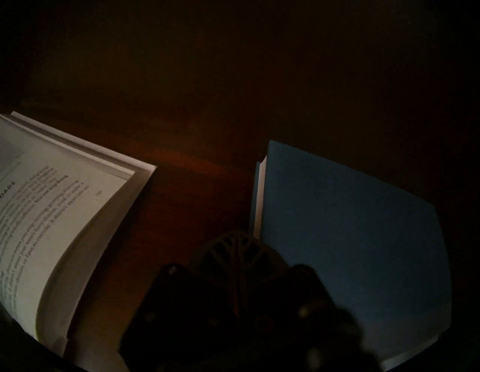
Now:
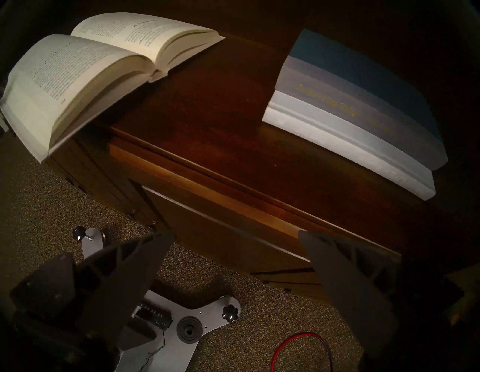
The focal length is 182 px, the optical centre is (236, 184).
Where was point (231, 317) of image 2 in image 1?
out of view
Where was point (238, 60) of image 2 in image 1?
[189, 243]
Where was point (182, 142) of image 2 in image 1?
out of view
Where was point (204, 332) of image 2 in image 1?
out of view
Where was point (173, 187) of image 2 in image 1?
out of view
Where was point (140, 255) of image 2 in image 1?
on the gripper
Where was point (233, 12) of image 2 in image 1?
[163, 115]
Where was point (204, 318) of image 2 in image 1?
out of view
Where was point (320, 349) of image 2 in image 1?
out of view
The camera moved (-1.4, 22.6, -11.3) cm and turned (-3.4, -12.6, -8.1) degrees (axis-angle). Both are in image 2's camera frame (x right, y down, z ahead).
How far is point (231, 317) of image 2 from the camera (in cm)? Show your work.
Match in image 1: out of view, so can't triangulate
Depth ≈ 60.2 cm
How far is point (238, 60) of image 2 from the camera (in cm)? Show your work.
Match in image 1: (189, 243)
Lens distortion: too large to triangulate
Depth ≈ 26.3 cm
